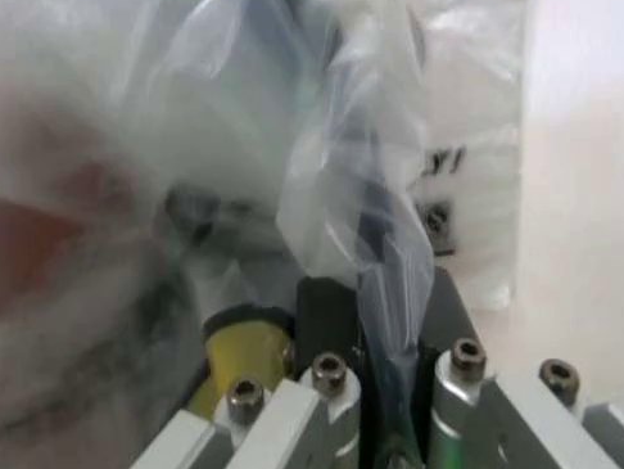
Q1. Tell me by how much the point at (506,284) is farther from the camera than the point at (435,454). Answer in a sentence.
A1. I'd say 12.0 inches.

Q2. Tell me by how much the point at (492,291) is farther from the camera than the point at (582,22). Answer in a sentence.
A2. I'd say 2.7 inches.

Q3. If I'm looking through this camera, how far away is the point at (496,303)? Tell me briefly.
A3. Roughly 16.0 inches from the viewpoint.

Q4. How far away from the viewer does the point at (551,247) sit? Tell me briefly.
A4. Approximately 15.1 inches.

Q5. What's the camera's distance to the point at (538,309)? Tell me briefly.
A5. 15.8 inches or so.

